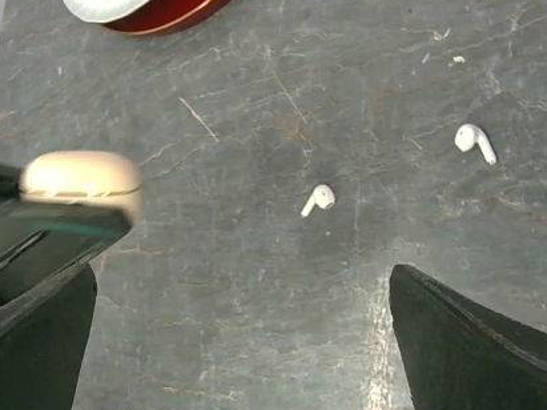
the small pale stemmed plastic earbud at x=470, y=136 less than 0.5 metres from the end effector fingertips
True or false? true
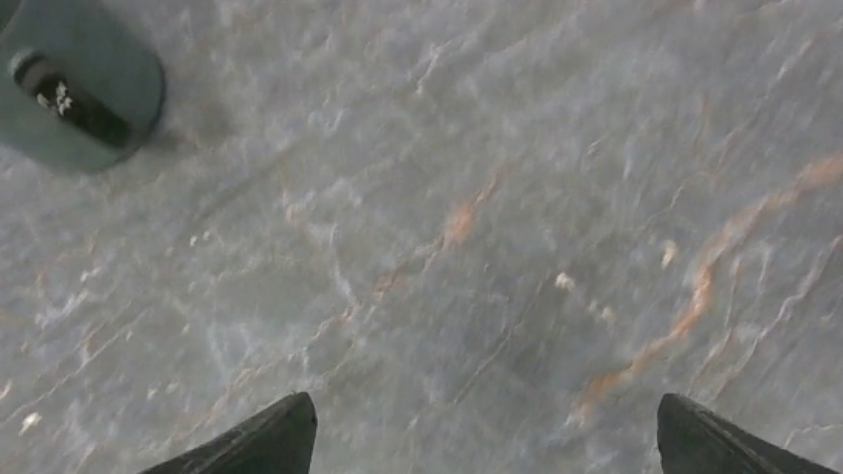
the dark green mug at x=81, y=84 less than 0.1 metres from the end effector fingertips
True or false? false
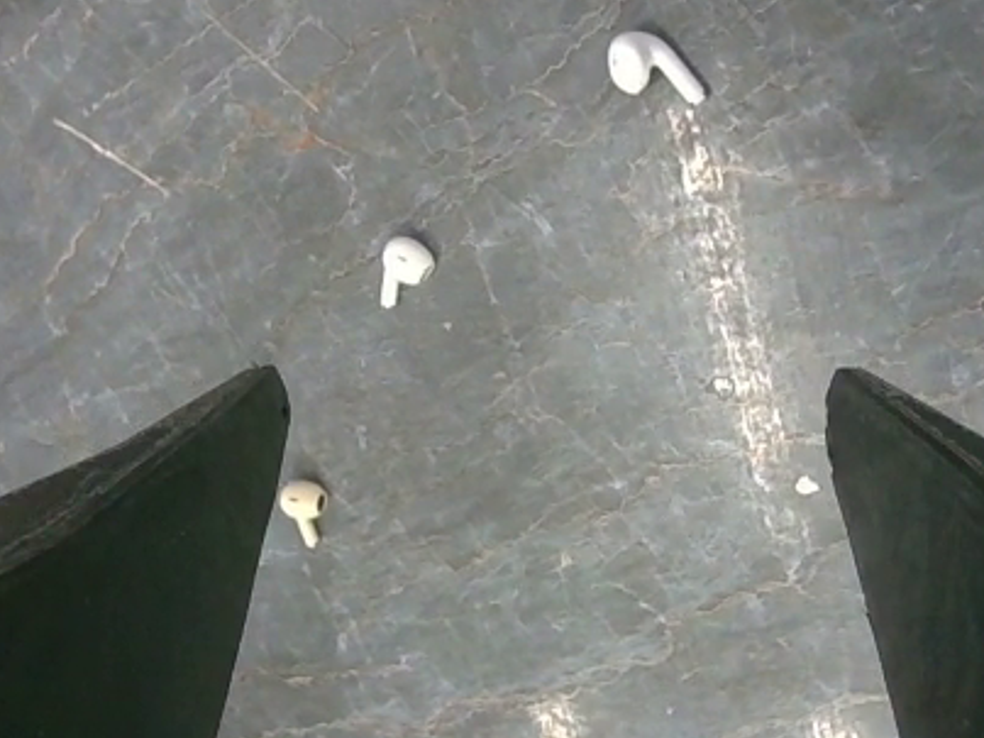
the white earbud at x=638, y=54 less than 0.08 metres from the end effector fingertips
True or false? false
